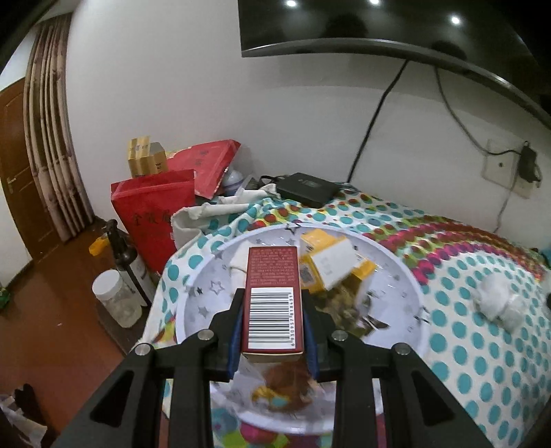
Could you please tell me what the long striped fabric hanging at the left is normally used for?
It is a curtain, normally used to cover a window or doorway for privacy or to block light.
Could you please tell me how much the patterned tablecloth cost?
I'm sorry, but the photo doesn't show what the tablecloth cost, so I can't tell.
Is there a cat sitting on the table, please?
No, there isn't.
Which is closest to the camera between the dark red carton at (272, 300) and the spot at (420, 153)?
the dark red carton at (272, 300)
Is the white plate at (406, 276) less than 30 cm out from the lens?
yes
